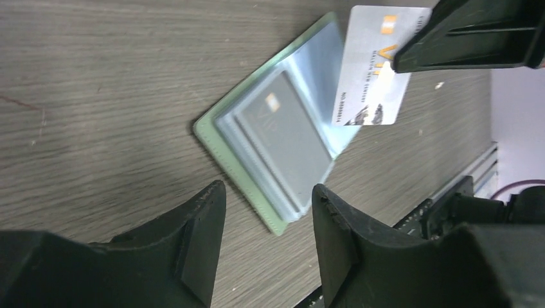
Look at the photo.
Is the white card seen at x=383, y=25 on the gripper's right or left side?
Right.

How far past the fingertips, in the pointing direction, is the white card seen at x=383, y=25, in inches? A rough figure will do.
4 in.

